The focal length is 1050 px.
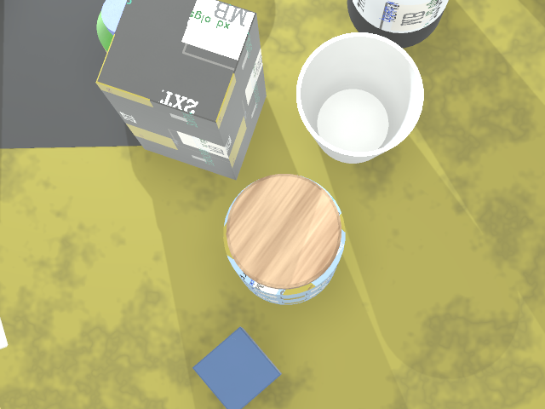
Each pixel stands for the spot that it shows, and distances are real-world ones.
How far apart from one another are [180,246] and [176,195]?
0.040 metres

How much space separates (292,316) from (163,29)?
267mm

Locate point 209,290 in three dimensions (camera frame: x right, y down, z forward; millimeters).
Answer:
(-48, 65, 796)

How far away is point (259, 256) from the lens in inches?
25.63

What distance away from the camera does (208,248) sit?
80.1cm

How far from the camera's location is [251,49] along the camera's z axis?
2.138 ft

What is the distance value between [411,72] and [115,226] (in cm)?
25.5

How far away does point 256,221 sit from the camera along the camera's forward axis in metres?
0.654

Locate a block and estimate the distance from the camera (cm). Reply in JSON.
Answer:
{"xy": [237, 370], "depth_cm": 74.3}

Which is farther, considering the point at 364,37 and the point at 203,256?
the point at 203,256

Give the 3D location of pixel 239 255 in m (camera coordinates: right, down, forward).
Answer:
(-0.020, 0.031, 0.652)

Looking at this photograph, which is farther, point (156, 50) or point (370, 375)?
point (370, 375)

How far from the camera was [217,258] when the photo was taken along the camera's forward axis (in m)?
0.800

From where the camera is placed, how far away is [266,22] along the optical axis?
82.6 centimetres

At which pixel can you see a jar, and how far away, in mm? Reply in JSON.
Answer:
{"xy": [284, 238], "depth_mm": 652}

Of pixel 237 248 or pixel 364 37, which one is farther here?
pixel 364 37

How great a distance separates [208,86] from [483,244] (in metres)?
0.287

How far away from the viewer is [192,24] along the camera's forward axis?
2.031 ft

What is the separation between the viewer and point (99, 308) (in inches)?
31.35
